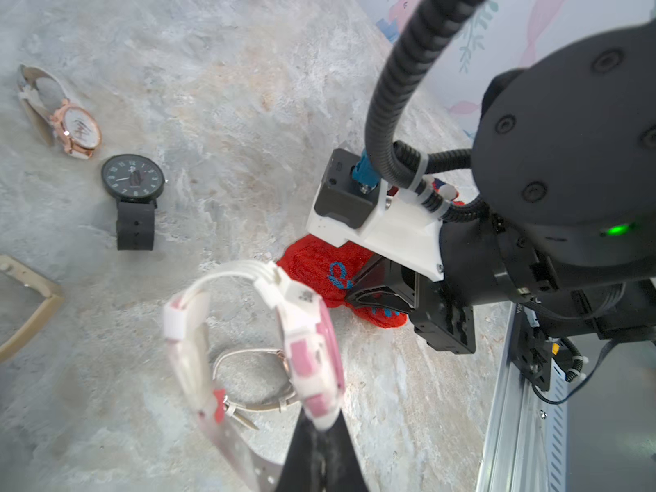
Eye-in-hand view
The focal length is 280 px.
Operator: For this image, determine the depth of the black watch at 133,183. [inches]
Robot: The black watch at 133,183 sits 8.0 inches from the camera.
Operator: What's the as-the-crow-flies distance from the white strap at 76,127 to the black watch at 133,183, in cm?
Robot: The white strap at 76,127 and the black watch at 133,183 sit about 5.0 centimetres from each other.
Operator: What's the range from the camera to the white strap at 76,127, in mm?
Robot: The white strap at 76,127 is at a depth of 193 millimetres.
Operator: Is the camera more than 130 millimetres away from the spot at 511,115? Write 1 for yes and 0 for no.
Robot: 0
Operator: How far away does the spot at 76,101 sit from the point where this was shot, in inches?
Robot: Measured from the camera, the spot at 76,101 is 7.9 inches away.
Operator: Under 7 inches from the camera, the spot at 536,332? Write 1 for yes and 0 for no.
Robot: 0
